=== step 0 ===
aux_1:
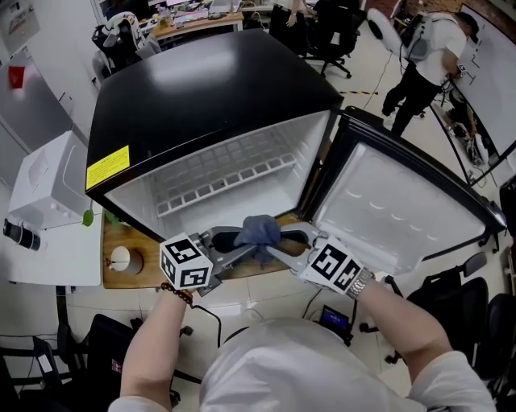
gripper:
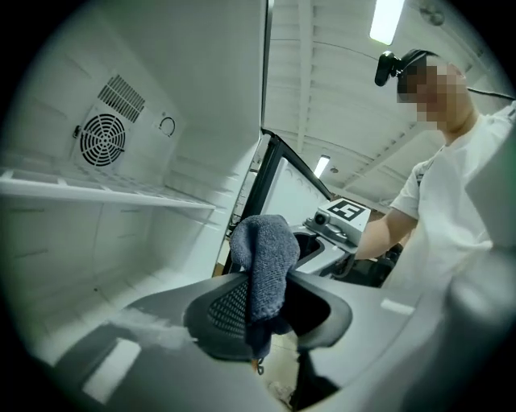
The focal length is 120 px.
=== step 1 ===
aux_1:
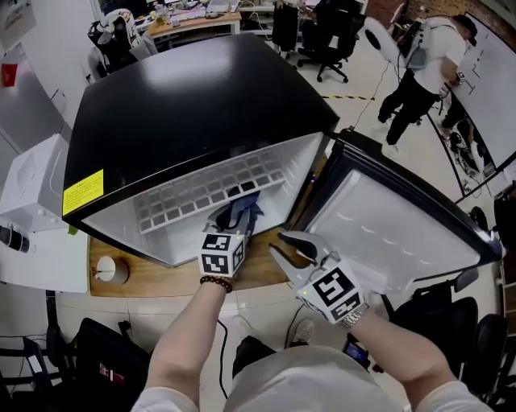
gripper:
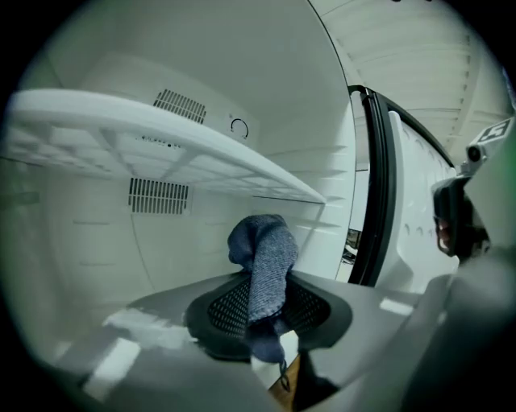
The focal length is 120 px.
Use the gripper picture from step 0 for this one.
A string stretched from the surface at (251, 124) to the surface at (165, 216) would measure 295 mm.
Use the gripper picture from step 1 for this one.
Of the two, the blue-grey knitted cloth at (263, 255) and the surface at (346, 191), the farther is the surface at (346, 191).
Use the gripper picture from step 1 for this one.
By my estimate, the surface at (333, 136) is 162 mm from the camera.
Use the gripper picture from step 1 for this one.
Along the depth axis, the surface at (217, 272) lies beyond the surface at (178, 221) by 60 mm.
